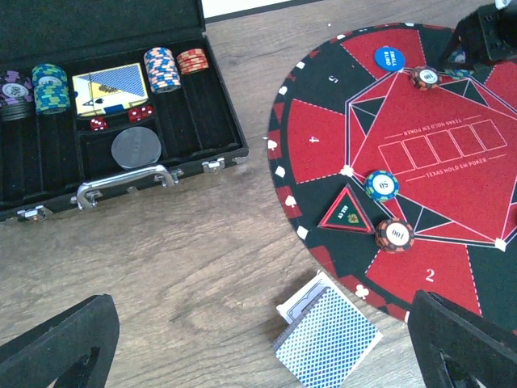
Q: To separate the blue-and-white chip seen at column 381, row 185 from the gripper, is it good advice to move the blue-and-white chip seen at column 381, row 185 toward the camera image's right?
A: Yes
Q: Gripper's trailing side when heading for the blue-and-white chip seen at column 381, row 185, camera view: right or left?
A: Left
